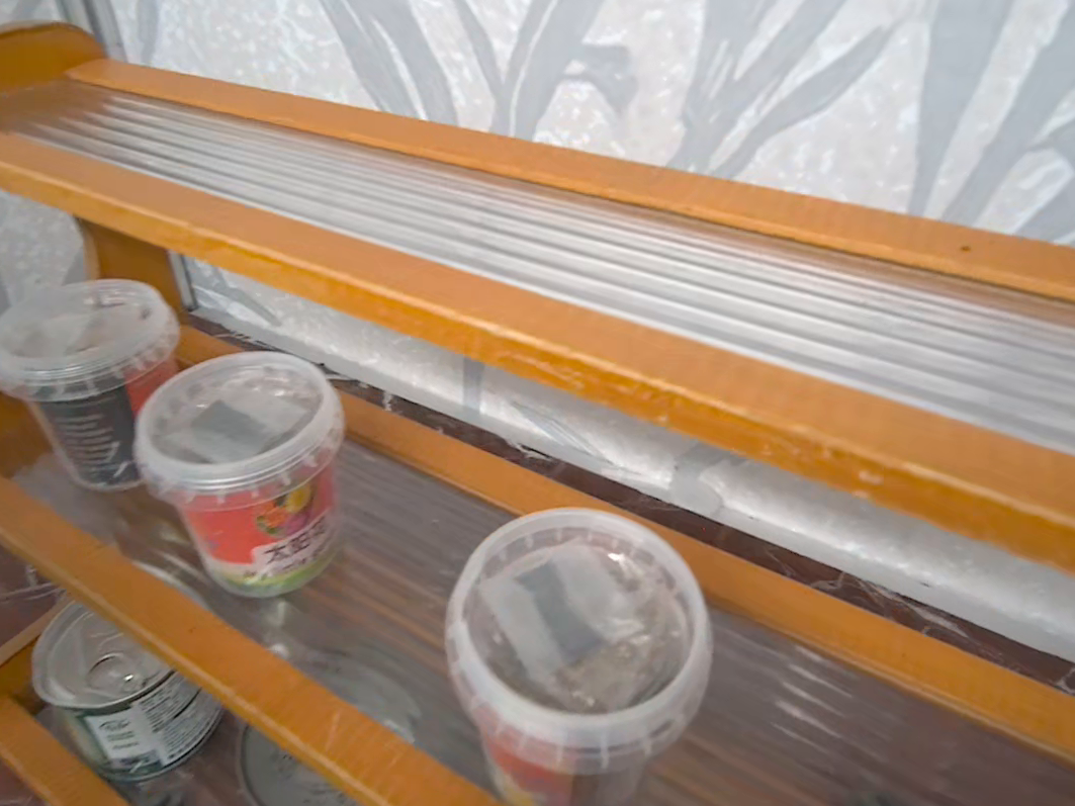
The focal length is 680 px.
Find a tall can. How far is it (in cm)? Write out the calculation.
Location: (135, 715)
Edges: (34, 648), (187, 757)
Apparent span = sqrt((187 - 34)^2 + (757 - 648)^2) = 188 px
True span ≈ 8.9 cm
Depth = focal length * true span / apparent span = 680 * 8.9 / 188 = 32.2 cm
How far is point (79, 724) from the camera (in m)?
0.32
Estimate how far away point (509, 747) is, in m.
0.17
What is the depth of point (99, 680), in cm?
32.3
